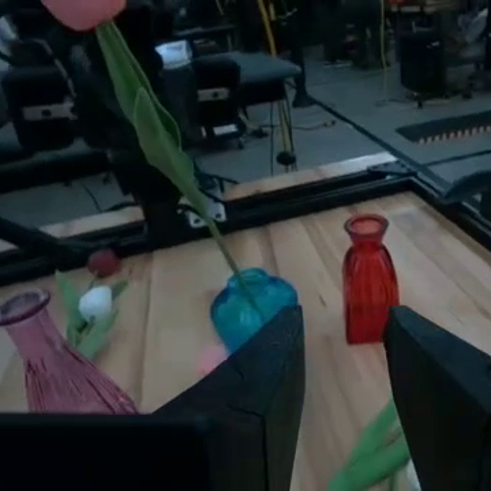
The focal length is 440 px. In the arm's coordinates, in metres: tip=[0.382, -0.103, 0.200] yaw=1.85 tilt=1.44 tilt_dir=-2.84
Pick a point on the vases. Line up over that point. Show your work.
Vases: at (371, 295)
Where the gripper would land: below the picture
Error right in the picture ~ 0.024 m
Error up in the picture ~ 0.235 m
Picture right, in the arm's axes = (cos(yaw), sin(yaw)) = (cos(1.85), sin(1.85)) = (-0.276, 0.961)
Picture up, in the arm's axes = (-sin(yaw), cos(yaw)) = (-0.961, -0.276)
Move = error right * picture right + error up * picture up = 0.024 * (-0.276, 0.961) + 0.235 * (-0.961, -0.276) = (-0.232, -0.042) m
New position = tip + move = (0.382, -0.103) + (-0.232, -0.042) = (0.150, -0.145) m
Distance to move = sqrt((-0.232)**2 + (-0.042)**2) = 0.236 m
Lined up already (within 0.02 m)? 0.236 >= 0.02, so no
